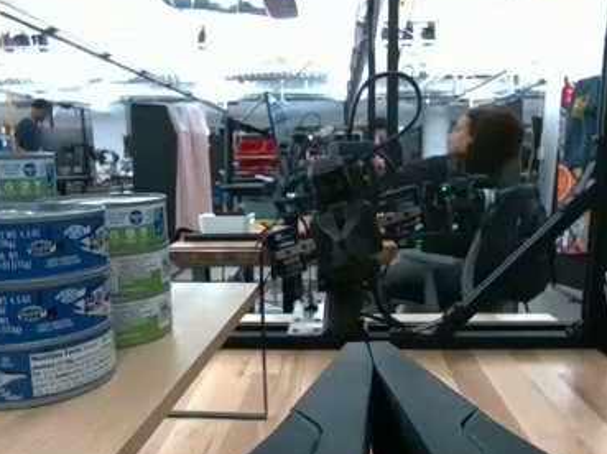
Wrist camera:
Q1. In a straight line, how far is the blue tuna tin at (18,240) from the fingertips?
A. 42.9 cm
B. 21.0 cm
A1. B. 21.0 cm

